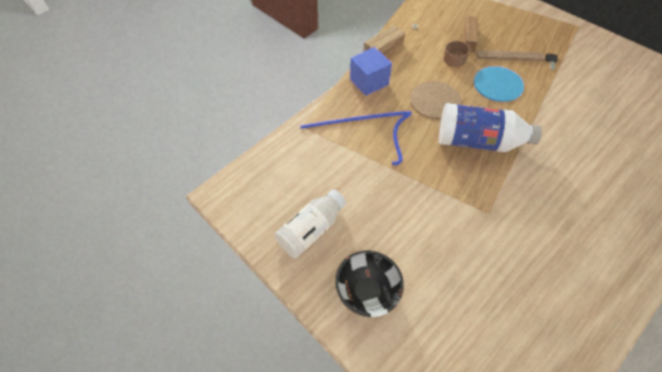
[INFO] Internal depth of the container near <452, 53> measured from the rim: 2.1 cm
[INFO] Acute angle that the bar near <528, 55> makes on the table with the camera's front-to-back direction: 85°
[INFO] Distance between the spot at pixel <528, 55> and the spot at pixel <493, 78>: 9.1 cm
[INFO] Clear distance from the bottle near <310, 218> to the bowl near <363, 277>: 5.3 cm
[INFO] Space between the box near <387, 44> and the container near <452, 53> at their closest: 8.0 cm
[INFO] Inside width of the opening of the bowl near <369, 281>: 8.0 cm
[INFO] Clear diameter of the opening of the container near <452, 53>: 4.2 cm
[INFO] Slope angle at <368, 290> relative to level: 0°
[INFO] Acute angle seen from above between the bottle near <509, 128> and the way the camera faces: 79°
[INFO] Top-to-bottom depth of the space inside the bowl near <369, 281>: 3.2 cm
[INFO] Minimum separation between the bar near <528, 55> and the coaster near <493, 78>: 2.3 cm
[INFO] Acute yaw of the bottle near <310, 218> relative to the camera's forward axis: 44°
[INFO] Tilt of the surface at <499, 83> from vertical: 90°
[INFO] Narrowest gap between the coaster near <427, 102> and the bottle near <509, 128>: 1.5 cm
